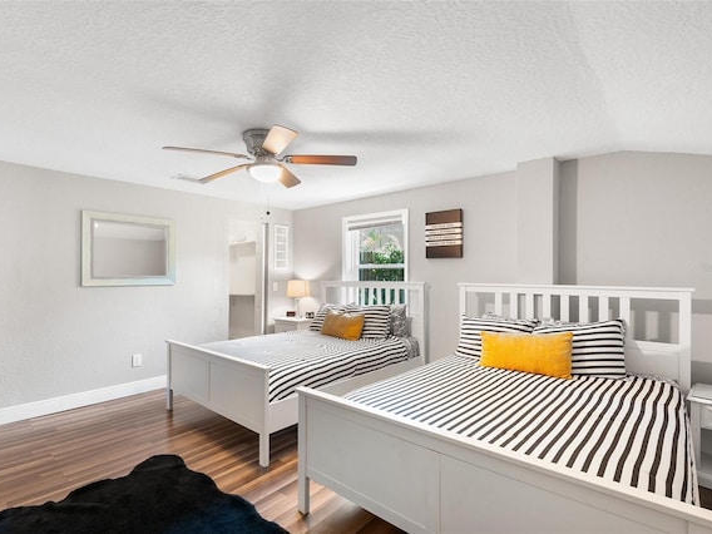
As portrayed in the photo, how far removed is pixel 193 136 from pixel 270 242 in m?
2.86

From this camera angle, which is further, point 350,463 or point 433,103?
point 433,103

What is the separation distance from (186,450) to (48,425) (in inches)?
59.1

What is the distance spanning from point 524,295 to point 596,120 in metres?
1.58

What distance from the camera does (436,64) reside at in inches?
69.7

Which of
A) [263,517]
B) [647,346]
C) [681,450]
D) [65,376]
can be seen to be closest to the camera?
[681,450]

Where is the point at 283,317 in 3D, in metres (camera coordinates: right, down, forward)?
(-1.01, 0.71, 5.24)

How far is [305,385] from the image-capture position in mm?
2874

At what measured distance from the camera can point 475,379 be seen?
8.12ft

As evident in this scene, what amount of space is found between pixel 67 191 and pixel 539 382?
4421mm

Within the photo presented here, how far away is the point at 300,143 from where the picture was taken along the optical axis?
2861 millimetres

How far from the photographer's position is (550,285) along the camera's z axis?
3.27 meters

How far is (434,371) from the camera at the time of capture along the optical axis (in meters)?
2.67

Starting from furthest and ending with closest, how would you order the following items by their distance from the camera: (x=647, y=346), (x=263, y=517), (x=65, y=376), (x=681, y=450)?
(x=65, y=376)
(x=647, y=346)
(x=263, y=517)
(x=681, y=450)

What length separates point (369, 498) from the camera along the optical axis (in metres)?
1.76

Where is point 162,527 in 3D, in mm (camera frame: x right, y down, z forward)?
(-941, 1262, 1805)

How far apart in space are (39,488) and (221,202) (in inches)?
134

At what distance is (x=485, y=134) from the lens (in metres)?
2.73

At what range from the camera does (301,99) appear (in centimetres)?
213

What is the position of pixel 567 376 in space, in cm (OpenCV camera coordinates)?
(136, 71, 248)

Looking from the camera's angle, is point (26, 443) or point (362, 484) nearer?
point (362, 484)

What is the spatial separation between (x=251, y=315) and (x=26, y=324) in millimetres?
3346
